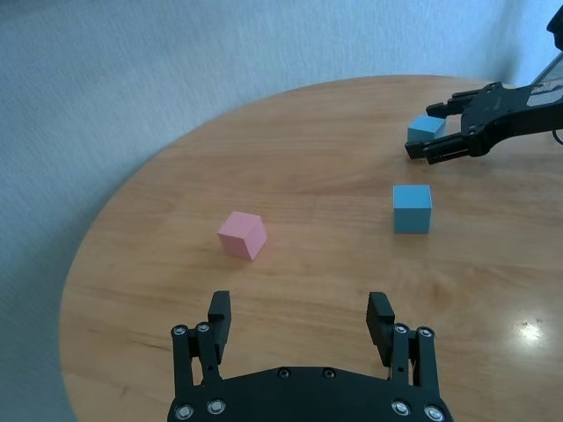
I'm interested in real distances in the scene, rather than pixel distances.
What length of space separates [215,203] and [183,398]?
1.006 feet

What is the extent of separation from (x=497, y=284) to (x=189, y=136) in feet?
1.489

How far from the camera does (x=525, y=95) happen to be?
0.309 m

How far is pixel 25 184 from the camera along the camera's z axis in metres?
0.429

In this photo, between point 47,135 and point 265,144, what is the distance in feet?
0.900

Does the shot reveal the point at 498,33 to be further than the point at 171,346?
Yes

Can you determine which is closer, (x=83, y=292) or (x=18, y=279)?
(x=83, y=292)

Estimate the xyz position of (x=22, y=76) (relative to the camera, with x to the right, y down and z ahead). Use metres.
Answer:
(-0.290, -0.158, 0.389)

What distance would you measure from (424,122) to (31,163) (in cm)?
47.1

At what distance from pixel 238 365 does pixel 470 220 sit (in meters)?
0.228

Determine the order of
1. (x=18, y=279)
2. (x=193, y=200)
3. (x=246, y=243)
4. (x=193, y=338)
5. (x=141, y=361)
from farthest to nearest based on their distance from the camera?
(x=18, y=279), (x=193, y=200), (x=246, y=243), (x=141, y=361), (x=193, y=338)

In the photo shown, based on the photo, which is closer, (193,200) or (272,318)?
(272,318)

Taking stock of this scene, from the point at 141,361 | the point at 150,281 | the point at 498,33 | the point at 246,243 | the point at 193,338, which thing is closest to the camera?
the point at 193,338

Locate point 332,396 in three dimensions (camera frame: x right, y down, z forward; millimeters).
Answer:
(16, 54, 101)

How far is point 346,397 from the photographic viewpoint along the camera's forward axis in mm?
101

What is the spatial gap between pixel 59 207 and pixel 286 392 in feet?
1.556

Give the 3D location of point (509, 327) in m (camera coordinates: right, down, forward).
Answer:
(0.153, 0.074, 0.225)

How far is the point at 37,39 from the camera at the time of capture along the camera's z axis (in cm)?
38.7

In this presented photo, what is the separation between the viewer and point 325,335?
24.9 centimetres

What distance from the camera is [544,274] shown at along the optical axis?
248mm

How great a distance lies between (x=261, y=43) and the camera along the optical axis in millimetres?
591

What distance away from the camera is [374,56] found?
2.674ft

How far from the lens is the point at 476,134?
12.08 inches
